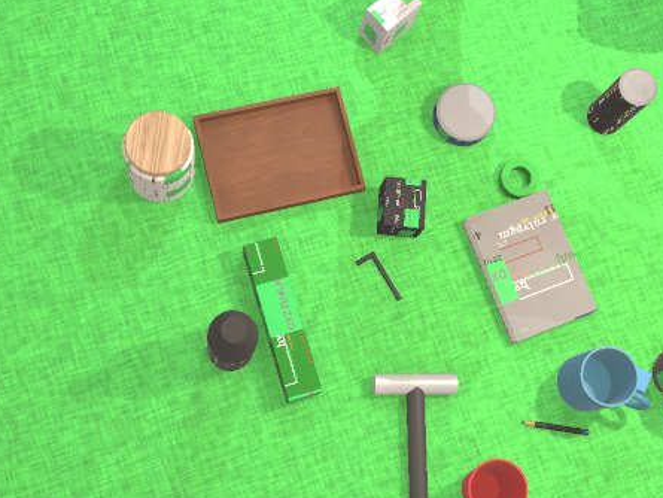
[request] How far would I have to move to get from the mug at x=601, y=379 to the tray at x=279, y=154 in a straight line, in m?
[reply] 0.54 metres
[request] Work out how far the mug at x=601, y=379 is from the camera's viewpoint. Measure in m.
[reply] Maybe 1.50 metres.
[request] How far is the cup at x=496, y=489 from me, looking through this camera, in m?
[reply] Roughly 1.45 metres.
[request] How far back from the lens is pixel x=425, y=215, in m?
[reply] Roughly 1.52 metres.
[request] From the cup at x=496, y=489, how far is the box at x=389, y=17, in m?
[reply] ~0.65 metres
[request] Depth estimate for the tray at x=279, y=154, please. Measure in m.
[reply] It's roughly 1.51 metres from the lens.
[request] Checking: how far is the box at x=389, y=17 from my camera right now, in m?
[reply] Looks like 1.49 metres.
